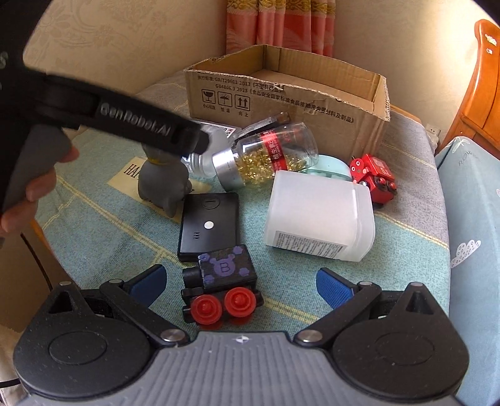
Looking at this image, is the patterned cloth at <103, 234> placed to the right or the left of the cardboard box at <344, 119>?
left

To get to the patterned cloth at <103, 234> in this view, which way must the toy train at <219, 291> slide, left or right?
left

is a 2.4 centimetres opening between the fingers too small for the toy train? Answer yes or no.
yes

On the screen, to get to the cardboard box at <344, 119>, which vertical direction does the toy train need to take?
up

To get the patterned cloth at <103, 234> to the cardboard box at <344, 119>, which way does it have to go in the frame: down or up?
up

